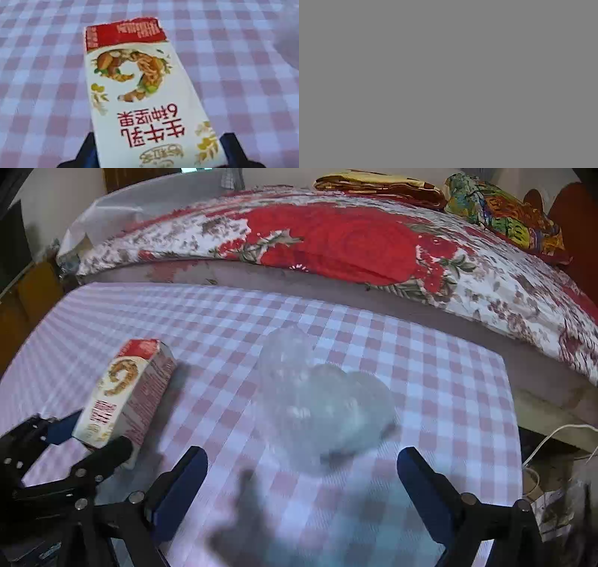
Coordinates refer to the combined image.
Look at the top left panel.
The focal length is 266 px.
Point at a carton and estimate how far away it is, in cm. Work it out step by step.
Position in the image: (143, 111)
Opposite edges: (91, 120), (198, 97)
Span in the image = sqrt((198 - 91)**2 + (120 - 97)**2) = 109 px
Physical span ~ 5.0 cm
Distance = focal length * physical span / span in the image = 266 * 5.0 / 109 = 12.2 cm
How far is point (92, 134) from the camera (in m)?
0.11
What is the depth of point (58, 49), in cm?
21.0
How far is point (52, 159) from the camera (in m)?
0.14
